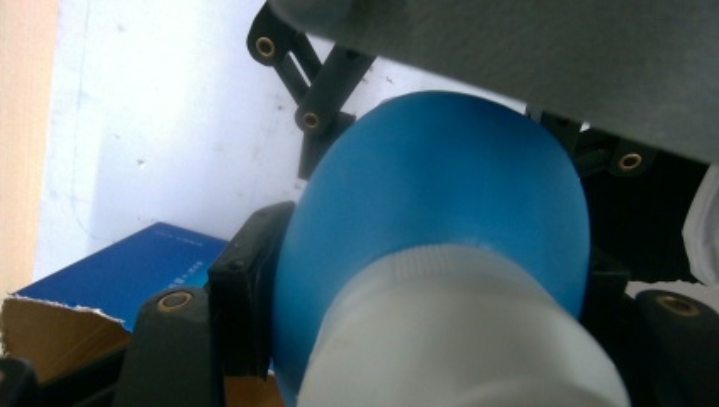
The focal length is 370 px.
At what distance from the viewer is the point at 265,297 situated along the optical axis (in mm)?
76

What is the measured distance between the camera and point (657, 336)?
0.059 m

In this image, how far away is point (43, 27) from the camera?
0.345 m

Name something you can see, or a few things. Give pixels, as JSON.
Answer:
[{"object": "white cap", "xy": [450, 338]}]

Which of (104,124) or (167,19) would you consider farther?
(104,124)

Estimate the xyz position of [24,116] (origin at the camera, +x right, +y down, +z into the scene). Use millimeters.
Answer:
(-339, -89, 369)

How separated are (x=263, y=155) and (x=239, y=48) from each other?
3.85 inches

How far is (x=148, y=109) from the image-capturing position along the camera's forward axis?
1.138 feet

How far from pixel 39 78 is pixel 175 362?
44.6 centimetres

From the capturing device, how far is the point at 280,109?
344mm

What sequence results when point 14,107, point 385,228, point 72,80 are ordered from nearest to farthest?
point 385,228
point 72,80
point 14,107

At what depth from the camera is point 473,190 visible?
6.3 centimetres

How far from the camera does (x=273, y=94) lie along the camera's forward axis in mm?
341

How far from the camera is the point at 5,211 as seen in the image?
394mm

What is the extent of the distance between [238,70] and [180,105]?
0.066 metres

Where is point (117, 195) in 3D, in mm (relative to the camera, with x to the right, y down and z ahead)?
(-245, -8, 369)

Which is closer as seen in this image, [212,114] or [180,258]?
[180,258]
